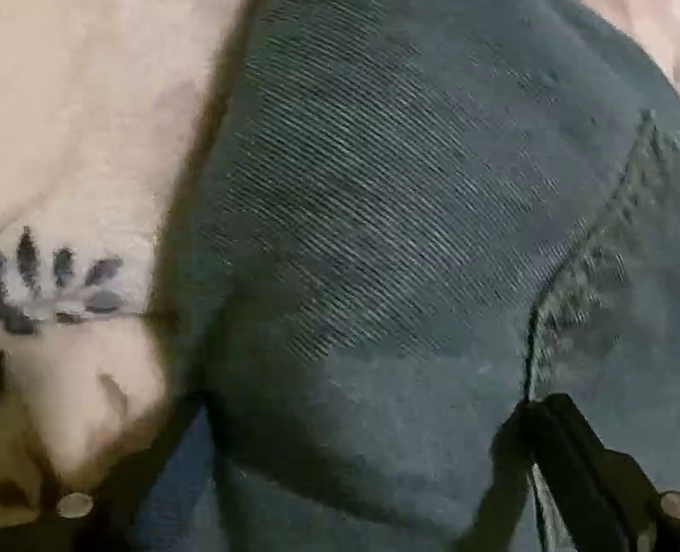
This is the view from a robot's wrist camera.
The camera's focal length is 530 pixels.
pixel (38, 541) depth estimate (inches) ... 2.7
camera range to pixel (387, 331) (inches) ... 4.4
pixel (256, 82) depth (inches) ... 4.5
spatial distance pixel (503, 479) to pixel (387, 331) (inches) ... 2.1
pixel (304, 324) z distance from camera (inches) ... 4.2
